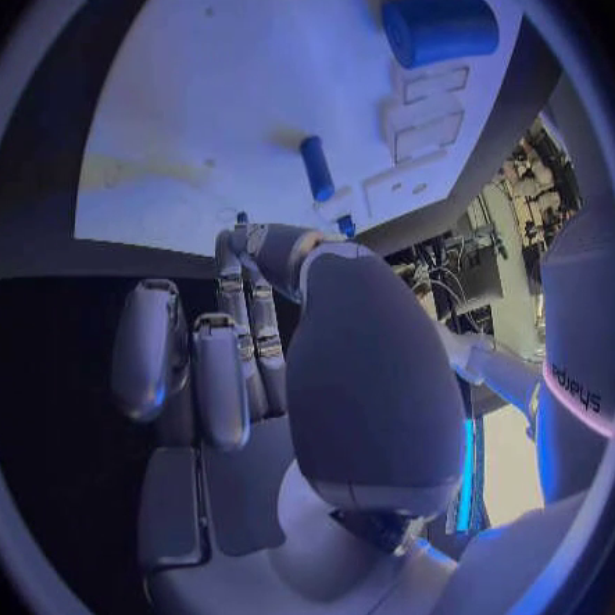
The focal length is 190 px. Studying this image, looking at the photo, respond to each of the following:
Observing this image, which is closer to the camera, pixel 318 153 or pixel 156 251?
pixel 318 153

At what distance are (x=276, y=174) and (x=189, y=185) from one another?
0.075 meters

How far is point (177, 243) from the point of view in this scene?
7.36 inches

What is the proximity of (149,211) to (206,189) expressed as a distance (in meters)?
0.058

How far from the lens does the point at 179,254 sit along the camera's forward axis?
21.1 centimetres

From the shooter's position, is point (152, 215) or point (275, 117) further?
point (152, 215)

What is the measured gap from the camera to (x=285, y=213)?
21.3cm

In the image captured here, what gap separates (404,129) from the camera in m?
0.111

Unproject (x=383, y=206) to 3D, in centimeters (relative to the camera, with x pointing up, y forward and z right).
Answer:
(12.3, 25.8, 11.8)

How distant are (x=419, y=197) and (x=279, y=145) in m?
0.251

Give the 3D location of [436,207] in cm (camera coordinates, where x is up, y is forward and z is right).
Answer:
(16.6, 31.9, 27.3)

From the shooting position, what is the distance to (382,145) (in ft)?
0.469

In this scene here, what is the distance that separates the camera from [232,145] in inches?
4.09

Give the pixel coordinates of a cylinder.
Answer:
(439, 27)

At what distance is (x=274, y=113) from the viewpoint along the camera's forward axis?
9.3cm

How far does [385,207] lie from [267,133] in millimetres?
218

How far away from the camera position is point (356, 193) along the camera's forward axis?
0.212 m

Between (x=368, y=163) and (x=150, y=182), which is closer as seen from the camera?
(x=150, y=182)

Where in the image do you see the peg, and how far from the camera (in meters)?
(315, 168), 0.111 meters
